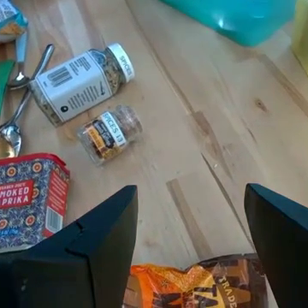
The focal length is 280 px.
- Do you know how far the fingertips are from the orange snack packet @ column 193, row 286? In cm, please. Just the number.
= 12.6
